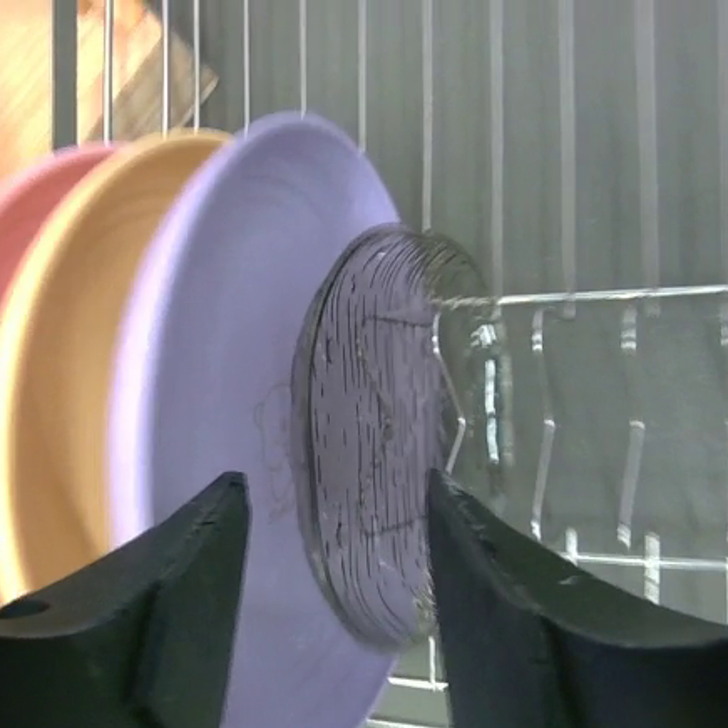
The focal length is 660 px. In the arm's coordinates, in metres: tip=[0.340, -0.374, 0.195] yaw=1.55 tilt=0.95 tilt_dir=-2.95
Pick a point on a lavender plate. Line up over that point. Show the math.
Lavender plate: at (251, 238)
Spot straight below the gripper: (436, 460)
Error right in the picture ~ -0.025 m
Error up in the picture ~ 0.063 m
Picture right, in the arm's axes = (cos(yaw), sin(yaw)) = (cos(1.55), sin(1.55)) = (0.021, 1.000)
Picture up, in the arm's axes = (-sin(yaw), cos(yaw)) = (-1.000, 0.021)
Move = error right * picture right + error up * picture up = -0.025 * (0.021, 1.000) + 0.063 * (-1.000, 0.021) = (-0.064, -0.024) m
Goal = tip + move = (0.340, -0.374) + (-0.064, -0.024) = (0.276, -0.398) m
Distance to move = sqrt((-0.064)**2 + (-0.024)**2) = 0.068 m
Lined up already (within 0.02 m)? 0.068 >= 0.02, so no
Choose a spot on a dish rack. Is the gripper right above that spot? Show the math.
Dish rack: at (616, 151)
Spot straight below the gripper: (436, 460)
Error right in the picture ~ 0.080 m
Error up in the picture ~ 0.136 m
Picture right, in the arm's axes = (cos(yaw), sin(yaw)) = (cos(1.55), sin(1.55)) = (0.021, 1.000)
Picture up, in the arm's axes = (-sin(yaw), cos(yaw)) = (-1.000, 0.021)
Move = error right * picture right + error up * picture up = 0.080 * (0.021, 1.000) + 0.136 * (-1.000, 0.021) = (-0.134, 0.083) m
Goal = tip + move = (0.340, -0.374) + (-0.134, 0.083) = (0.206, -0.291) m
Distance to move = sqrt((-0.134)**2 + 0.083**2) = 0.158 m
Lined up (within 0.02 m)? 0.158 >= 0.02, so no
